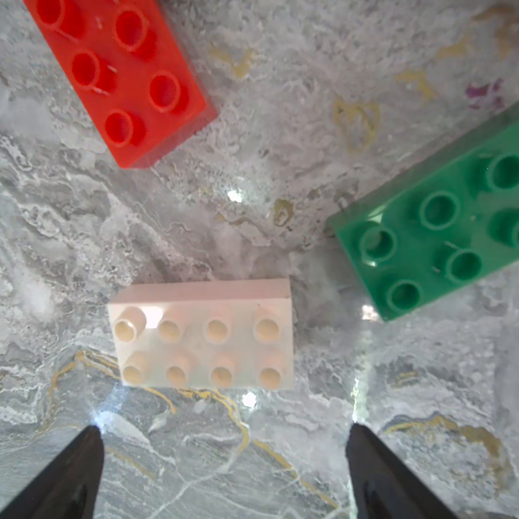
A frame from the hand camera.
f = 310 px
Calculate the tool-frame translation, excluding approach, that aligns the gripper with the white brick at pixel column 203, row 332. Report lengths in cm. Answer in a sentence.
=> To point right at the white brick at pixel column 203, row 332, I need to shift 0.7 cm left and 2.4 cm up.
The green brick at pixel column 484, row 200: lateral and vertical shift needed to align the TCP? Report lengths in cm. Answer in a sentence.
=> To face the green brick at pixel column 484, row 200 head-on, the hand should translate 6.7 cm right and 6.7 cm up.
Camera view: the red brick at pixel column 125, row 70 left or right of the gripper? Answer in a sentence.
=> The red brick at pixel column 125, row 70 is positioned to the gripper's left.
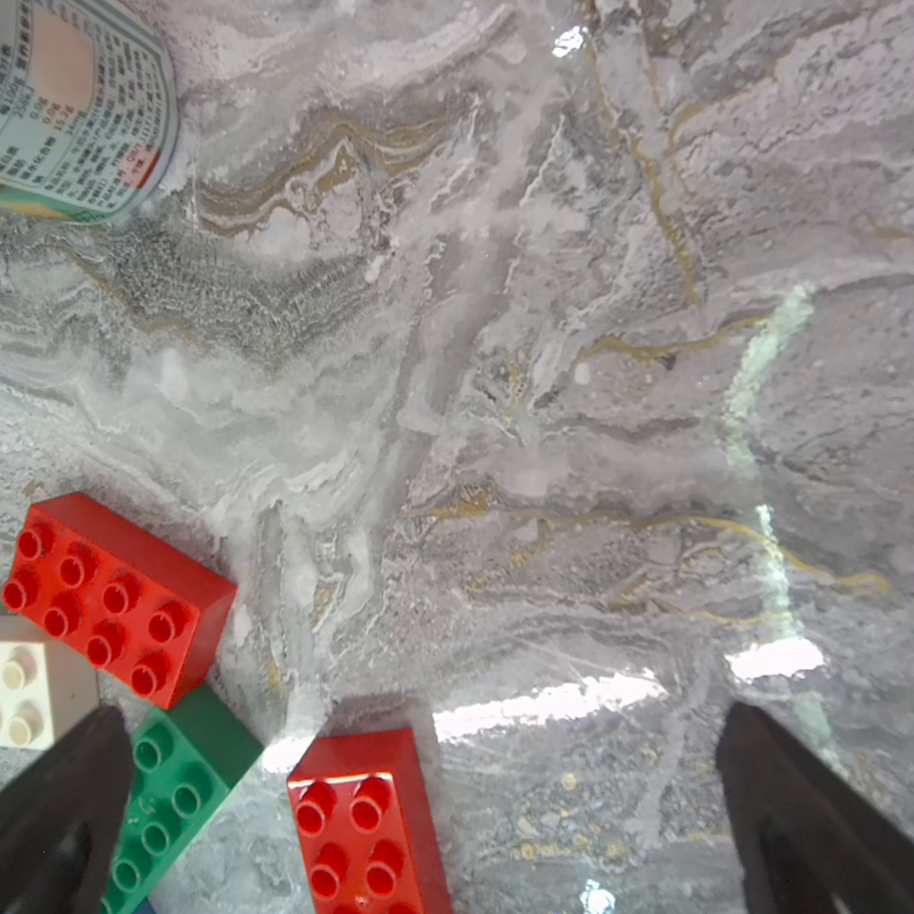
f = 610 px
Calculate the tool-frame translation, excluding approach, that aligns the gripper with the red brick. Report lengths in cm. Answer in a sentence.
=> To point right at the red brick, I need to shift 1.4 cm left and 8.3 cm down.
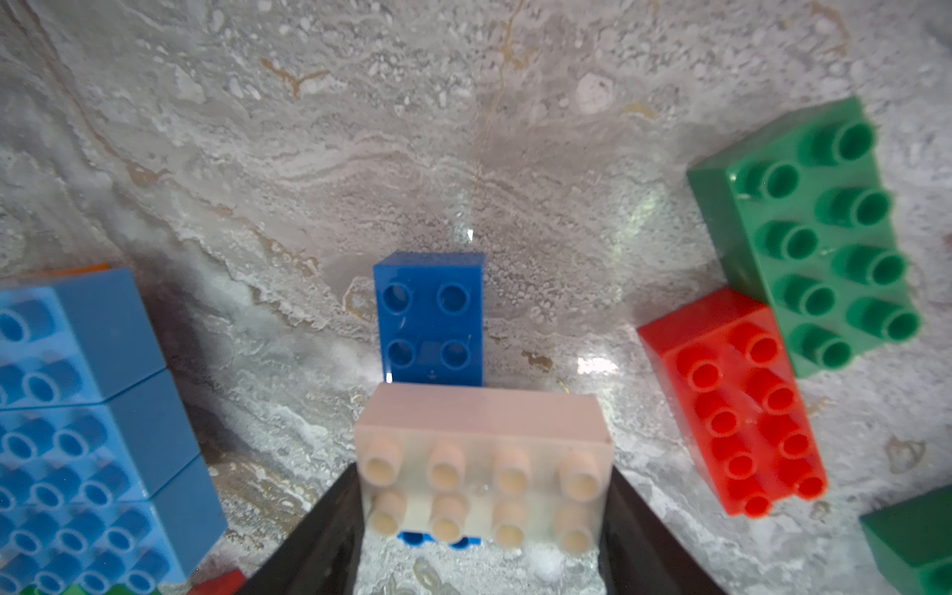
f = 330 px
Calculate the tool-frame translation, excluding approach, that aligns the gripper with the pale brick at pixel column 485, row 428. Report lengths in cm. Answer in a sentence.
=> To point right at the pale brick at pixel column 485, row 428, I need to shift 0.2 cm right and 2.3 cm up.
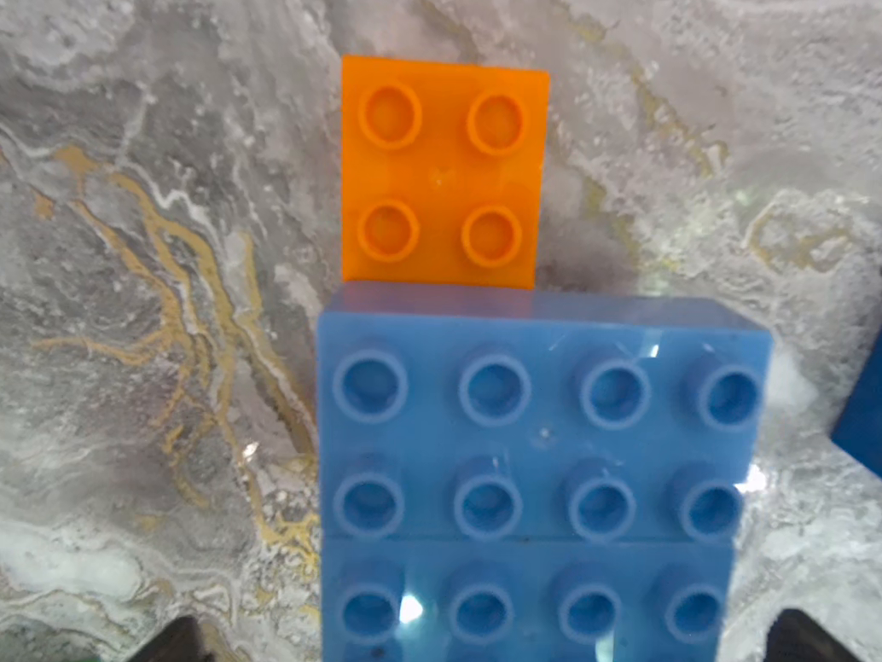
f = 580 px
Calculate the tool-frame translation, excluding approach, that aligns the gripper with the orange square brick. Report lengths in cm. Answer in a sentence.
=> To point right at the orange square brick, I need to shift 0.7 cm left and 6.6 cm up.
